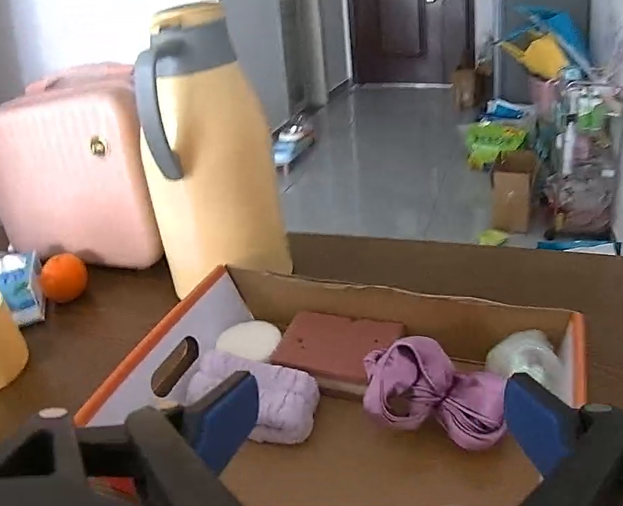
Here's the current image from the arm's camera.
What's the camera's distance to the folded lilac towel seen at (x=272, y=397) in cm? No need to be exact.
38
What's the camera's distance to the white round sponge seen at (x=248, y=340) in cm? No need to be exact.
45
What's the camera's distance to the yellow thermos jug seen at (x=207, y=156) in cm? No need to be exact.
47
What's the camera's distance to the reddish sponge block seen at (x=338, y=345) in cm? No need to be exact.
43
